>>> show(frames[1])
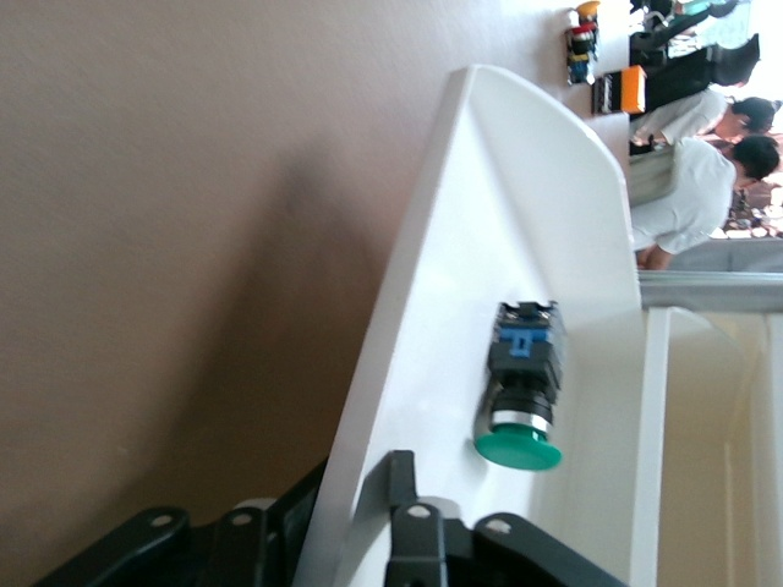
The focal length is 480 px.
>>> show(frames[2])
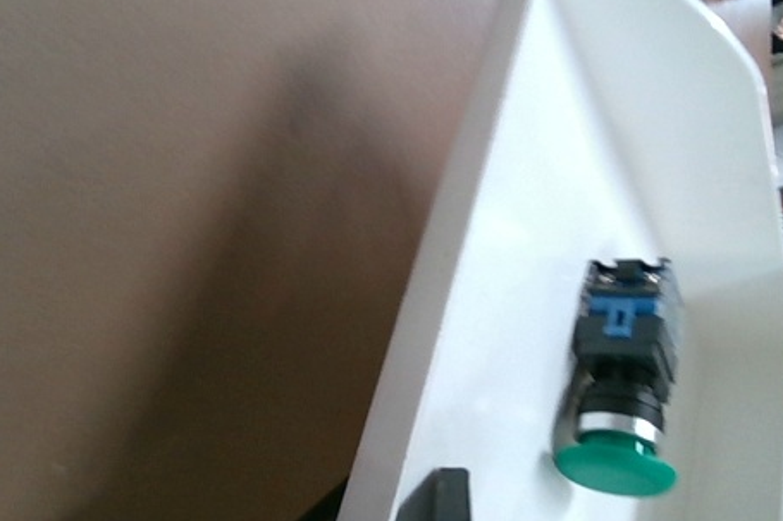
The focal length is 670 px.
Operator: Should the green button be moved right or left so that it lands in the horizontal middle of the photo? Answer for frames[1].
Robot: left
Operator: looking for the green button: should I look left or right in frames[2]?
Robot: right
